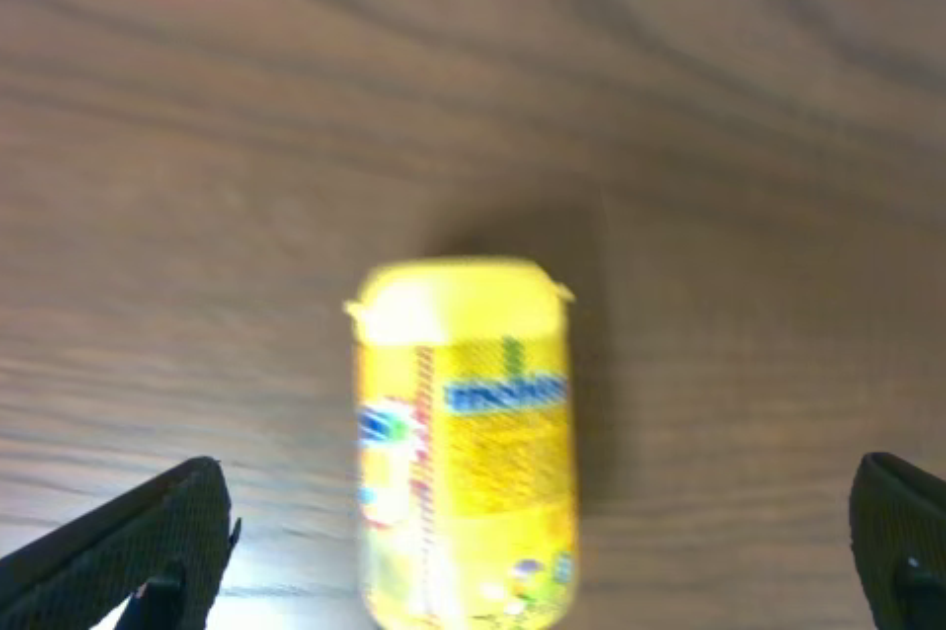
What lateral offset separates the container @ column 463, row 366 from the gripper's fingertips? Use cm. left by 1.6 centimetres
How far is the container in front of your fingers, counting only the gripper's forward direction? Use cm. 5.9 centimetres
